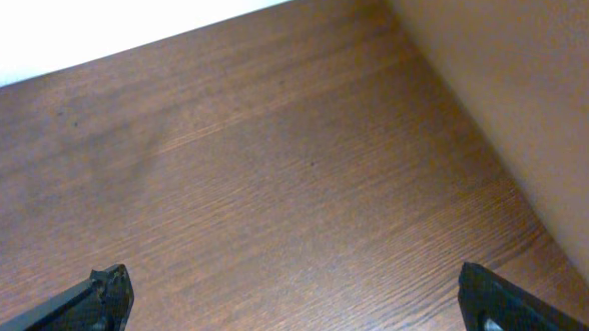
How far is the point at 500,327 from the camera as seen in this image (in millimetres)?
76

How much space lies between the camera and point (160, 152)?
0.349m

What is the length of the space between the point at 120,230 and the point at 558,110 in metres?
0.440

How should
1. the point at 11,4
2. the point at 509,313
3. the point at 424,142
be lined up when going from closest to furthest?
the point at 509,313, the point at 11,4, the point at 424,142

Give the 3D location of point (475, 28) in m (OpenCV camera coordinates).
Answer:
(0.201, -0.153, 0.362)

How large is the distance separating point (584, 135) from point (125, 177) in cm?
44.6

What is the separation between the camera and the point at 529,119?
0.343 meters

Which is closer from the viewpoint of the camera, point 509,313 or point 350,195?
point 509,313

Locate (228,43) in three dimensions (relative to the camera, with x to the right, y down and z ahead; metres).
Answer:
(-0.083, -0.155, 0.409)

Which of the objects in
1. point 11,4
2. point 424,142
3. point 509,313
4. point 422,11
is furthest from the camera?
point 422,11

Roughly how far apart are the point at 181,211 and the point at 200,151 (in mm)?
68

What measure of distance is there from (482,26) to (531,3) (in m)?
0.054

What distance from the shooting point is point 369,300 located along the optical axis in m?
0.318

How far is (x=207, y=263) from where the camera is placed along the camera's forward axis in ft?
1.031

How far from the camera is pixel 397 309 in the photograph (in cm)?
31.8

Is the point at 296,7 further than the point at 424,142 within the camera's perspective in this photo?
Yes

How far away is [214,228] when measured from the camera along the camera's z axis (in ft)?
1.072

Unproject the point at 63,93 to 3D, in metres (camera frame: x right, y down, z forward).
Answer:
(-0.263, -0.082, 0.360)

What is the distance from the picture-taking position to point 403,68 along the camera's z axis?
0.425 meters

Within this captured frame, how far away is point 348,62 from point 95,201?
333 millimetres

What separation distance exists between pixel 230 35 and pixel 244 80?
71mm

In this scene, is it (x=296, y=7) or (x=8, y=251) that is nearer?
(x=8, y=251)

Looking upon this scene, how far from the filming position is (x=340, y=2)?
45.5 cm
